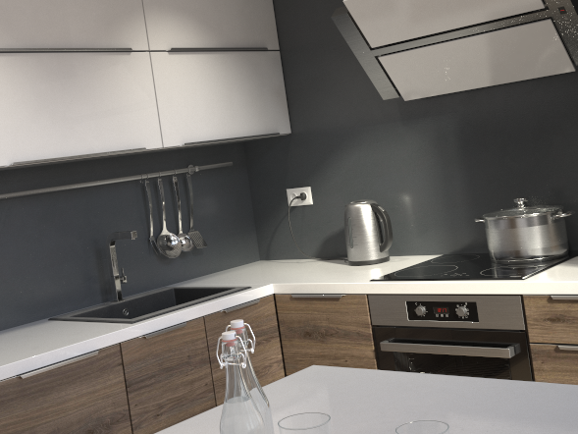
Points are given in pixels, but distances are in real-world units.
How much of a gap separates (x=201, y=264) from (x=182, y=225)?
22 cm

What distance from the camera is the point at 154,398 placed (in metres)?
3.03

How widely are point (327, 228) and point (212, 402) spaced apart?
45.0 inches

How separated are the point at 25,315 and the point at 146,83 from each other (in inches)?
40.4

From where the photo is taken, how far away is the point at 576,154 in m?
3.29

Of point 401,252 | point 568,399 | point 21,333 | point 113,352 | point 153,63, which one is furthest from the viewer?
point 401,252

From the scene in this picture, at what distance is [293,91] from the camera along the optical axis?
13.4 feet

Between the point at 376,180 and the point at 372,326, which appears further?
the point at 376,180

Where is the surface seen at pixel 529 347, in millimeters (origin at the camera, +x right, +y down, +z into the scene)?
(768, 414, 2892)

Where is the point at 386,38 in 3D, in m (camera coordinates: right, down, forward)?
(0.38, -0.70, 3.41)

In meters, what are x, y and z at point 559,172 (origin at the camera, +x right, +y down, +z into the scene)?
(1.01, -0.17, 3.34)

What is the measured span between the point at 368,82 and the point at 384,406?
2.31 m

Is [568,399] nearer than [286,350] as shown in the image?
Yes

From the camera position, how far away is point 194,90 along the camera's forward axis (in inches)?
144

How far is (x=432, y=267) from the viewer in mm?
3360

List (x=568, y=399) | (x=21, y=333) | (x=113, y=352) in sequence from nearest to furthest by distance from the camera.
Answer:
(x=568, y=399)
(x=113, y=352)
(x=21, y=333)

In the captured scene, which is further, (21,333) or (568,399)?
(21,333)

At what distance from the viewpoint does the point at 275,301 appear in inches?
140

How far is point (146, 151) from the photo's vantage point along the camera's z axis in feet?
11.8

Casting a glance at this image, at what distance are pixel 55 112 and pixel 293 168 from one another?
1.37m

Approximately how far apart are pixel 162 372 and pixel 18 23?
1.34m

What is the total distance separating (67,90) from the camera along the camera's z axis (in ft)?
10.3

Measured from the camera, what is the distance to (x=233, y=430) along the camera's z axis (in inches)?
48.4
